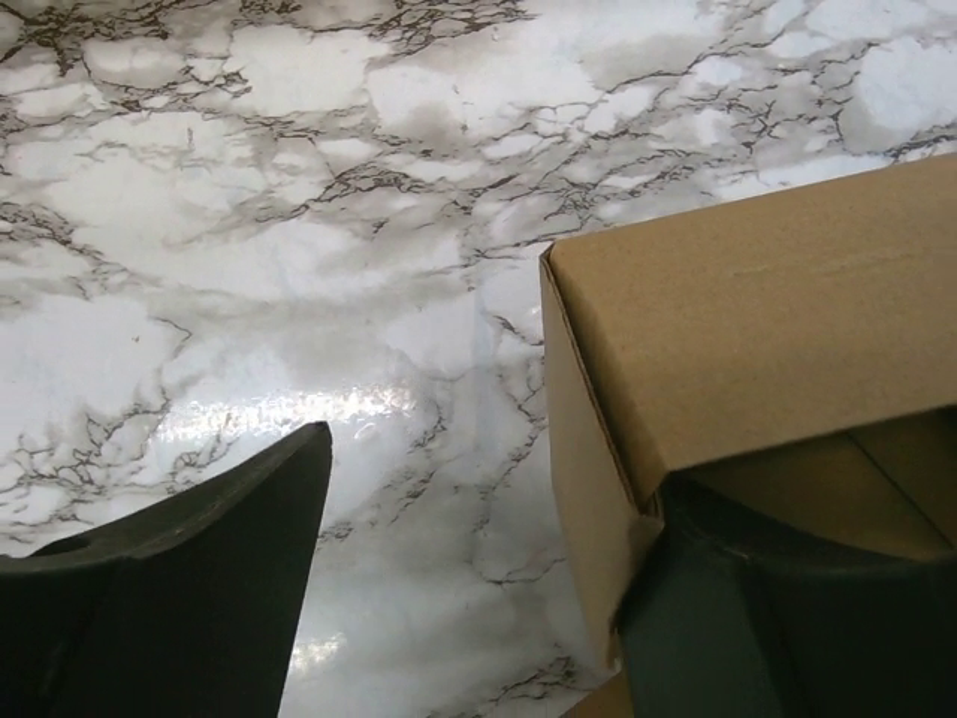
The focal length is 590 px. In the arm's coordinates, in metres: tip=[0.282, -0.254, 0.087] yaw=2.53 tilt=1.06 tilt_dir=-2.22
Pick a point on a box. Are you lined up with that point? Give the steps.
Box: at (722, 340)
Going straight down, the gripper lands at: (453, 451)
Offset right in the picture ~ 0.043 m
Offset up in the picture ~ 0.013 m
Picture right, in the arm's axes = (cos(yaw), sin(yaw)) = (cos(2.53), sin(2.53)) = (-0.819, 0.574)
Picture up, in the arm's axes = (-sin(yaw), cos(yaw)) = (-0.574, -0.819)
Move = offset right * picture right + offset up * picture up = 0.043 * (-0.819, 0.574) + 0.013 * (-0.574, -0.819) = (-0.043, 0.014) m
New position = tip + move = (0.282, -0.254) + (-0.043, 0.014) = (0.239, -0.240) m
Distance to move = sqrt((-0.043)**2 + 0.014**2) = 0.045 m
Lined up (within 0.02 m)? 0.045 >= 0.02, so no
